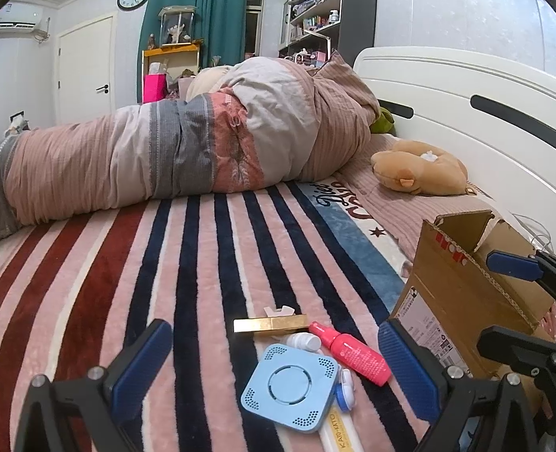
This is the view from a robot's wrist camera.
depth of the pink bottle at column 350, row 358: 0.235 m.
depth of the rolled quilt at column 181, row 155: 0.501 m.
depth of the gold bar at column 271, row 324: 0.268 m.
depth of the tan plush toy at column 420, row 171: 0.486 m.
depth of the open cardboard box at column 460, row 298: 0.165 m.
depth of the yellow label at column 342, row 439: 0.156 m.
